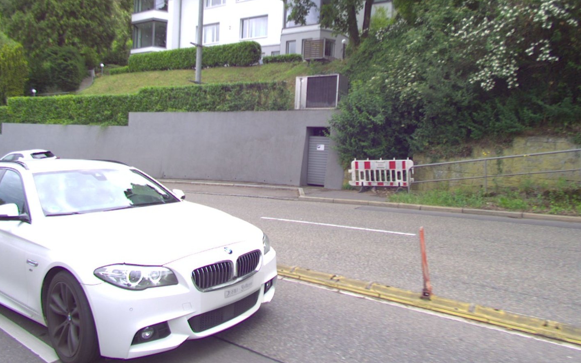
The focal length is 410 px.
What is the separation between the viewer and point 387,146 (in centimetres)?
1427

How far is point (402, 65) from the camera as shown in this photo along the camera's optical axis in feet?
44.7

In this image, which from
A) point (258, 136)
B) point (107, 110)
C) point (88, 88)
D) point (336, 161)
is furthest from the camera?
point (88, 88)

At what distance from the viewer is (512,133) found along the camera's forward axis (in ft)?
38.2

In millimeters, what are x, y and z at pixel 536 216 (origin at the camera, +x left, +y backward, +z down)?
(-5166, -8937, 694)

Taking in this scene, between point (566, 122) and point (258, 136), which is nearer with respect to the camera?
point (566, 122)

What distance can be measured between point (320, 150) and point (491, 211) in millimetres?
7149

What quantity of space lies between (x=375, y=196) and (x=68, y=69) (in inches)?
1158

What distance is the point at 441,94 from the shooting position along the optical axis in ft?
38.9

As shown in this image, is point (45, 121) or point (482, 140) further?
point (45, 121)

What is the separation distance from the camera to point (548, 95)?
36.6 ft

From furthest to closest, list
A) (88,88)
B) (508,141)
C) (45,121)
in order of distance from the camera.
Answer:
(88,88)
(45,121)
(508,141)

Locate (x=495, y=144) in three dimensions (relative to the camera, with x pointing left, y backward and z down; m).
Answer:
(-5.84, -11.94, -1.05)

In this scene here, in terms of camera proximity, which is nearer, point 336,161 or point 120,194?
point 120,194

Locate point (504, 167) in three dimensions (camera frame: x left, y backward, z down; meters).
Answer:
(-5.96, -11.71, -0.39)

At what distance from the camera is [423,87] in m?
12.2

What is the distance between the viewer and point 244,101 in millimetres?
17896

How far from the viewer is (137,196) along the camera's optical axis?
4961mm

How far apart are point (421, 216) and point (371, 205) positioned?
192cm

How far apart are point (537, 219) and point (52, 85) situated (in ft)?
138

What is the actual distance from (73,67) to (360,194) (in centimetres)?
2902

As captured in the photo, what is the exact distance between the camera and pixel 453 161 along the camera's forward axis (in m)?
11.2

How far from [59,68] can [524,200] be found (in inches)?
1324
